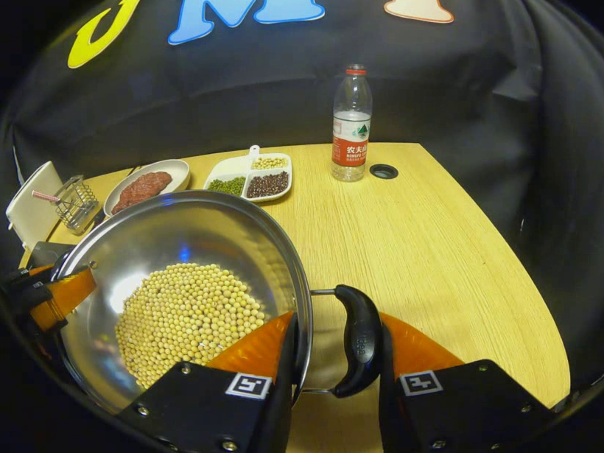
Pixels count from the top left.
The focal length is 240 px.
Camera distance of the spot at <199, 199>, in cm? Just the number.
22.1
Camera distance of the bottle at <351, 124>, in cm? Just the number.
33.2
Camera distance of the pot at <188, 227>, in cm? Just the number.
23.5
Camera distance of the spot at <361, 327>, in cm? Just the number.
10.8
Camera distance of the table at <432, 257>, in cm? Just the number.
26.8
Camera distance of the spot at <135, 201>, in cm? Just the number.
37.5
